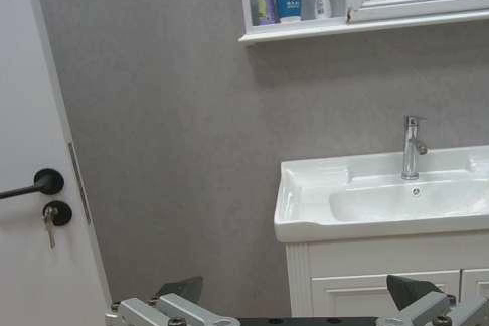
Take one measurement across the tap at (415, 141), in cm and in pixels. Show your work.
Physical size ~ 19.7 cm
Endpoints: (413, 180), (417, 115)
Size in the image = sqrt((417 - 413)**2 + (180 - 115)**2) = 65 px
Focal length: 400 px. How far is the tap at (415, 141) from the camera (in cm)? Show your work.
Depth = focal length * physical size / size in the image = 400 * 19.7 / 65 = 121.2 cm
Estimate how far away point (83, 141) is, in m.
1.311
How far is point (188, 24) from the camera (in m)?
1.196
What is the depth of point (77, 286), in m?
0.823
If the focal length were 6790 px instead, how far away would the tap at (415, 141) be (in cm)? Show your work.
Depth = focal length * physical size / size in the image = 6790 * 19.7 / 65 = 2057.9 cm
